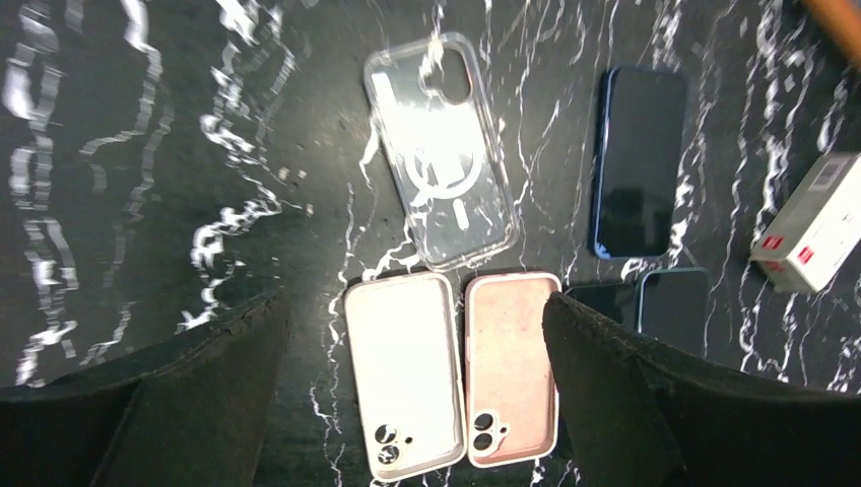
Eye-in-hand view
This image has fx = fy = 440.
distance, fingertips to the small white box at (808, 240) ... 38.7 centimeters.
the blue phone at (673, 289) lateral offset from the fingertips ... 21.6 centimeters to the right.
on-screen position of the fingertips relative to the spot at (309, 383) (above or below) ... Above.
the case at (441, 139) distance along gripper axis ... 17.0 centimeters.
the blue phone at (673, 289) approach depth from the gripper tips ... 12.7 centimeters.
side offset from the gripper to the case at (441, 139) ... 1.5 centimeters to the right.
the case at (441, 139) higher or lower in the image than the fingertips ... Higher.
